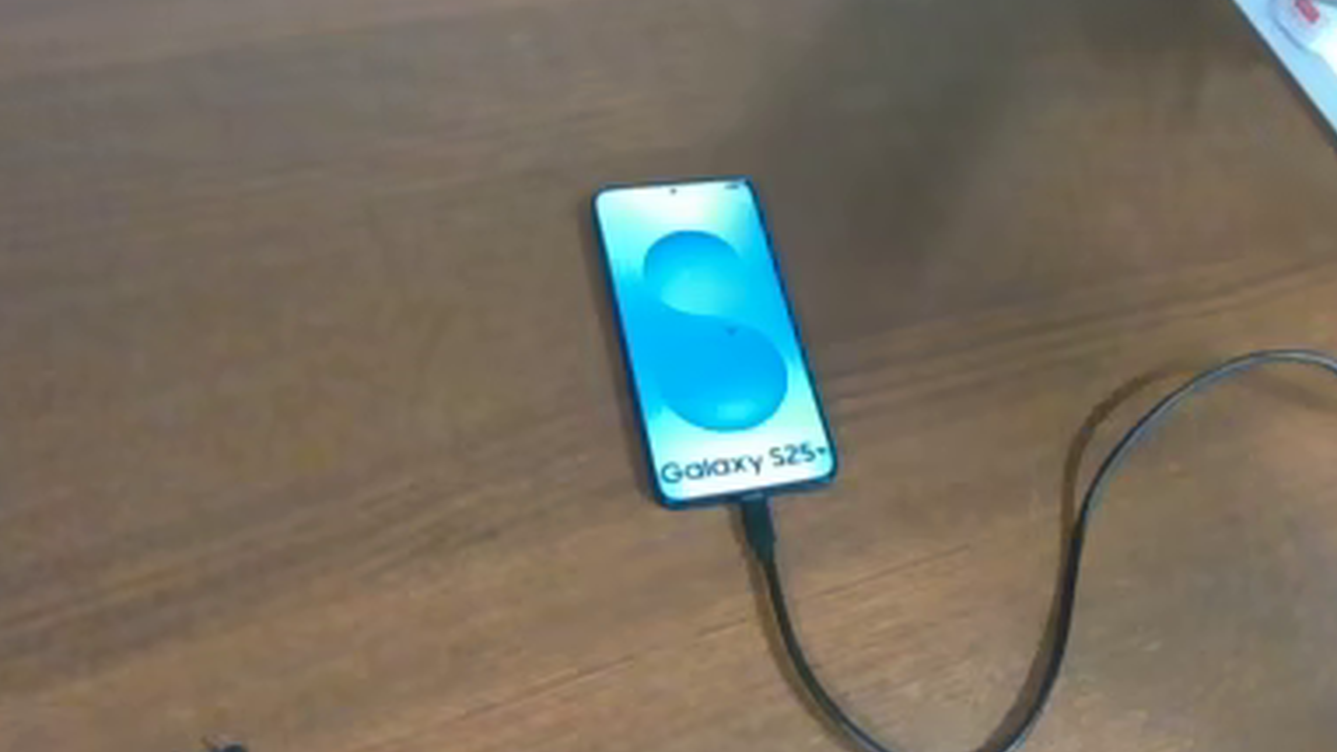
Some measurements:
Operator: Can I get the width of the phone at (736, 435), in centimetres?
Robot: 7.3
